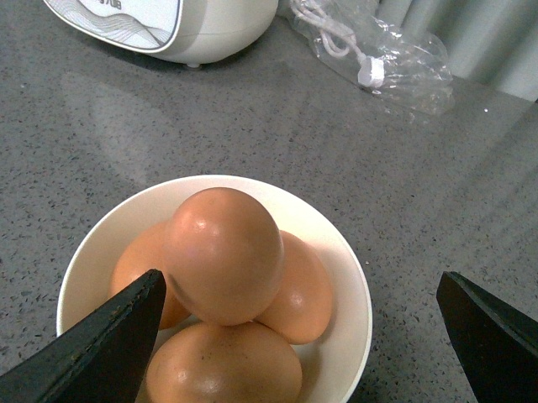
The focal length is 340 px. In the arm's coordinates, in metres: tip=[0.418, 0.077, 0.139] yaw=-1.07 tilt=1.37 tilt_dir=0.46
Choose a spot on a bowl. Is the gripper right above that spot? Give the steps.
Bowl: pixel (354, 277)
Spot straight below the gripper: (273, 337)
Gap right in the image ~ 0.035 m
Gap up in the image ~ 0.027 m
Image right, in the arm's axes = (cos(yaw), sin(yaw)) = (cos(-1.07), sin(-1.07)) = (0.480, -0.877)
Image up, in the arm's axes = (-sin(yaw), cos(yaw)) = (0.877, 0.480)
Move = gap right * image right + gap up * image up = 0.035 * (0.480, -0.877) + 0.027 * (0.877, 0.480) = (0.040, -0.018) m
New position = tip + move = (0.418, 0.077) + (0.040, -0.018) = (0.458, 0.059) m
Distance to move = sqrt(0.040**2 + (-0.018)**2) = 0.044 m
Lined up (within 0.02 m)? 0.044 >= 0.02, so no
